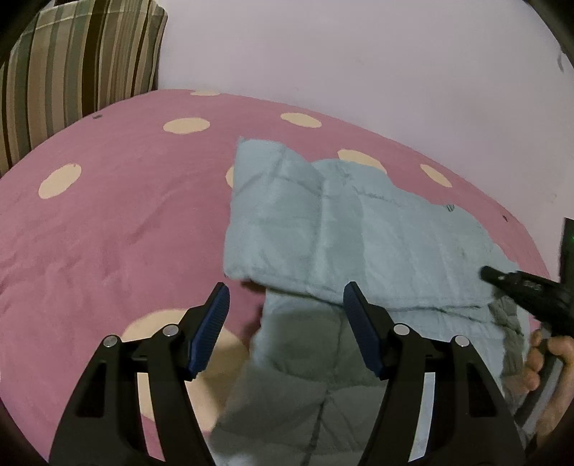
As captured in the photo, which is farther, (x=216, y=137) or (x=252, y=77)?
(x=252, y=77)

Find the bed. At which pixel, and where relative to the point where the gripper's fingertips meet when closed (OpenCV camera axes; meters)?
(107, 214), offset (-0.207, -0.055, 0.060)

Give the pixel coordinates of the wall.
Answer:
(358, 53)

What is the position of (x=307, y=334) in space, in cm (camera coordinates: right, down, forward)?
(1.3, 7.0, 14.2)

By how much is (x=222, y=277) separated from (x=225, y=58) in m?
0.763

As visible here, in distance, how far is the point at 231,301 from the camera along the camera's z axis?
0.544ft

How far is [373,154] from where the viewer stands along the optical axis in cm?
46.0

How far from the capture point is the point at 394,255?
0.725ft

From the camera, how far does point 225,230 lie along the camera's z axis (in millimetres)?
217

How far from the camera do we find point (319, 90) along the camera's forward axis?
22.97 inches

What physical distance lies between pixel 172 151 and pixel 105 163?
123 mm

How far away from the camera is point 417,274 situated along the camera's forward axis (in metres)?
0.209

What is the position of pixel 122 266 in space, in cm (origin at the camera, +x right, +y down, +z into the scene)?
(-14.9, 3.0, 15.8)

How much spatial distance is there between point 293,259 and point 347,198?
13.7 cm

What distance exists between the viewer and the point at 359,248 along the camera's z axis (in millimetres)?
212

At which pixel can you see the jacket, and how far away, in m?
[358, 236], 0.227 m

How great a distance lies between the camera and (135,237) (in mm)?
183

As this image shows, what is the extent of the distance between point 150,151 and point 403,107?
26.74 inches

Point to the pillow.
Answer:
(72,64)

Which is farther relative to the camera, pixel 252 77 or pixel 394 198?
pixel 252 77
